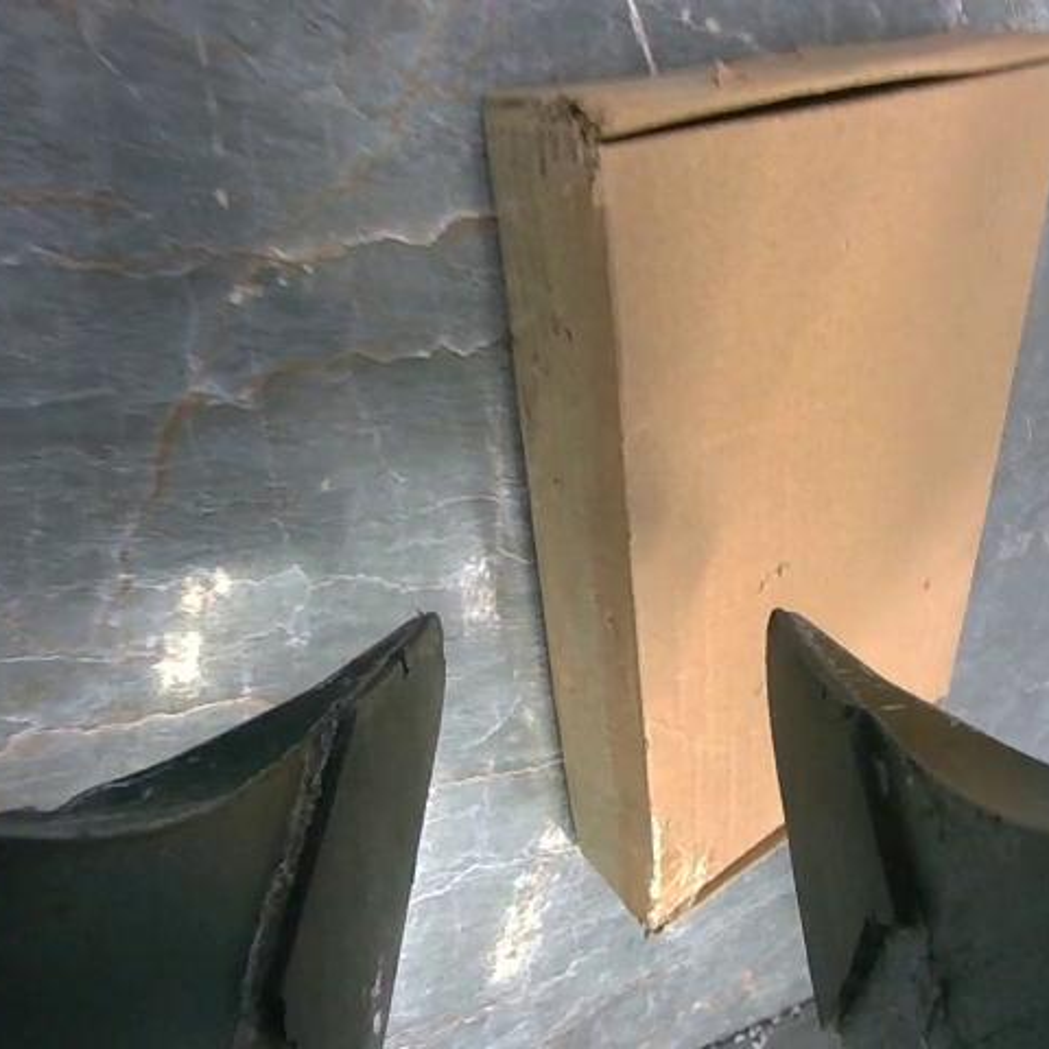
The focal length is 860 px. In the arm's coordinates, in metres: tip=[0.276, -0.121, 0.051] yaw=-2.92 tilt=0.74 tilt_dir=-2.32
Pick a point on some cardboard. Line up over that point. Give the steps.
Cardboard: at (768, 256)
Spot straight below the gripper: (473, 539)
Error right in the image ≈ 0.044 m
Error up in the image ≈ 0.059 m
Image right, in the arm's axes = (cos(yaw), sin(yaw)) = (cos(-2.92), sin(-2.92)) = (-0.976, -0.220)
Image up, in the arm's axes = (-sin(yaw), cos(yaw)) = (0.220, -0.976)
Move = error right * image right + error up * image up = 0.044 * (-0.976, -0.220) + 0.059 * (0.220, -0.976) = (-0.030, -0.067) m
New position = tip + move = (0.276, -0.121) + (-0.030, -0.067) = (0.246, -0.188) m
Length of the move = sqrt((-0.030)^2 + (-0.067)^2) = 0.073 m
Lined up before moving (within 0.02 m)? 0.073 >= 0.02, so no
